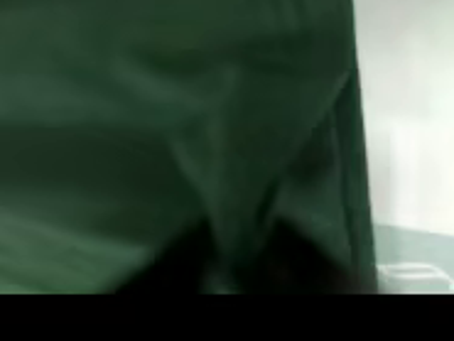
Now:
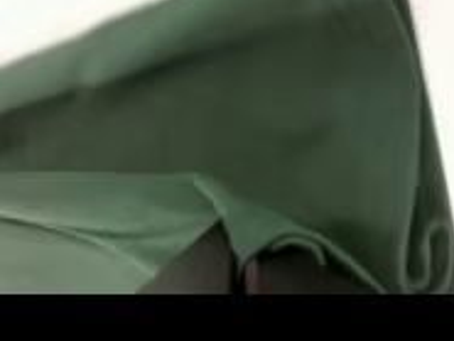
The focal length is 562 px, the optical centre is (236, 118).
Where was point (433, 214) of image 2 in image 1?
[349, 163]
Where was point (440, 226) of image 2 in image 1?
[356, 175]
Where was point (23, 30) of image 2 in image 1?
out of view
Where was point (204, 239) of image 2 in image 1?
on the gripper
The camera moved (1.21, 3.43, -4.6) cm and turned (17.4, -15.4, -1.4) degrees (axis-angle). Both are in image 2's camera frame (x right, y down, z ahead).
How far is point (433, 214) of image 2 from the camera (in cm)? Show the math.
Same point in image 1: (349, 163)
Lens distortion: small
Corrected for the turn = (349, 163) rotated by (-17.4, 15.4, 1.4) degrees = (534, 366)
Disparity in y = 366 - 214 = 152 px
Pixels from centre = 366 - 118 = 248 px
Depth = (focal length × move down - pixels from centre × move ahead) / disparity = (562 × 3.43 - 248 × (-4.6)) / 152 = (1927.66 - (-1140.8)) / 152 = 3068.46 / 152 = 20.2 cm
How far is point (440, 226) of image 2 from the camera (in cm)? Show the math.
Same point in image 1: (356, 175)
Lens distortion: small
Corrected for the turn = (356, 175) rotated by (-17.4, 15.4, 1.4) degrees = (545, 383)
Disparity in y = 383 - 226 = 157 px
Pixels from centre = 383 - 118 = 265 px
Depth = (focal length × move down - pixels from centre × move ahead) / disparity = (562 × 3.43 - 265 × (-4.6)) / 157 = (1927.66 - (-1219)) / 157 = 3146.66 / 157 = 20.0 cm
